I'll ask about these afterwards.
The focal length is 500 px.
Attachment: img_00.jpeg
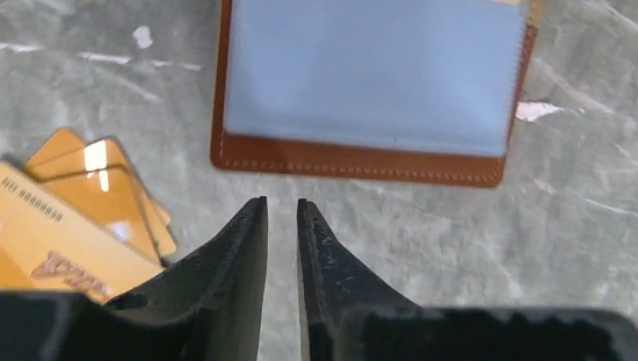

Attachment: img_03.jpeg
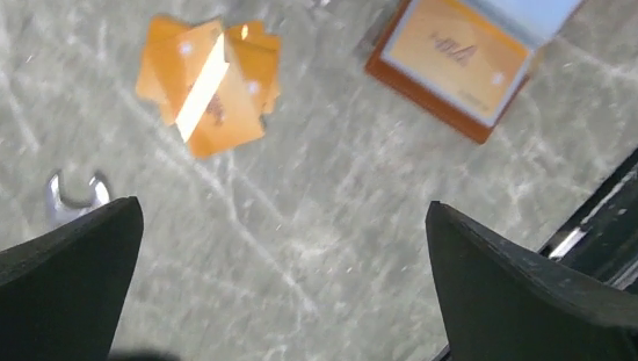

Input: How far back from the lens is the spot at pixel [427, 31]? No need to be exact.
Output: 320 mm
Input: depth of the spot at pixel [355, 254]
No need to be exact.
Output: 403 mm
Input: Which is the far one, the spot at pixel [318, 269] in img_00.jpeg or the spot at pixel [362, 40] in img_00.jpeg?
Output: The spot at pixel [362, 40] in img_00.jpeg
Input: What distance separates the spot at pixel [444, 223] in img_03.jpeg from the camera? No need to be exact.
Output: 135 mm
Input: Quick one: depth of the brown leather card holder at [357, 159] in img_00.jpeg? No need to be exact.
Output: 166 mm
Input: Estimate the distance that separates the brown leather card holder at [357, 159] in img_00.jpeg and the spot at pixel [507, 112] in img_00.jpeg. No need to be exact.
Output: 53 mm
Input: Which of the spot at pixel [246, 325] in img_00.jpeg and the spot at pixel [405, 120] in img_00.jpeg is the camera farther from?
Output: The spot at pixel [405, 120] in img_00.jpeg
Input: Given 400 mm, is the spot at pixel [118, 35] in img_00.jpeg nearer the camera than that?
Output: Yep
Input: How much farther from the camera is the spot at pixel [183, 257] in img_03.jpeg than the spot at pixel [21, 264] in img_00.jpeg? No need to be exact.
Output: 194 mm
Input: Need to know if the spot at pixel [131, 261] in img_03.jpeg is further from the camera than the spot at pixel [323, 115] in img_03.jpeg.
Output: Nope
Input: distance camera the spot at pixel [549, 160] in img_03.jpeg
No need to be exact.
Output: 382 mm
